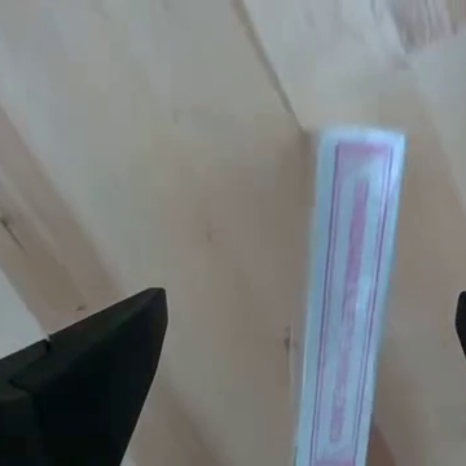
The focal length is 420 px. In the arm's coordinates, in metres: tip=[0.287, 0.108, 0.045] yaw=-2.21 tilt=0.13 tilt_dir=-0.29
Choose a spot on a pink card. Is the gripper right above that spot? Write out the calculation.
Pink card: at (350, 285)
Where the gripper would land: (309, 249)
Error right in the picture ≈ 0.007 m
Error up in the picture ≈ 0.009 m (measured parallel to the ground, though from here the point appears below the landing spot)
Picture right, in the arm's axes = (cos(yaw), sin(yaw)) = (cos(-2.21), sin(-2.21)) = (-0.597, -0.803)
Picture up, in the arm's axes = (-sin(yaw), cos(yaw)) = (0.803, -0.597)
Move = error right * picture right + error up * picture up = 0.007 * (-0.597, -0.803) + 0.009 * (0.803, -0.597) = (0.003, -0.011) m
Target = tip + move = (0.287, 0.108) + (0.003, -0.011) = (0.290, 0.097) m
Length of the move = sqrt(0.003^2 + (-0.011)^2) = 0.011 m
Lined up (within 0.02 m)? 0.011 < 0.02, so yes
